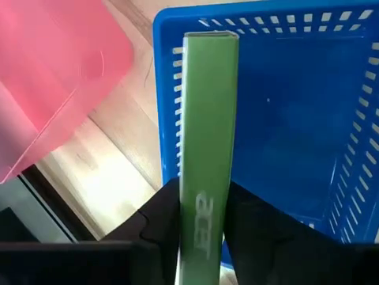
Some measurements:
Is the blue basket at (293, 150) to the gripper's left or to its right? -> right
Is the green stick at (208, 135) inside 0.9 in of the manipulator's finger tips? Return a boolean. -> false
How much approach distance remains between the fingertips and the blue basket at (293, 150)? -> 2.6 in
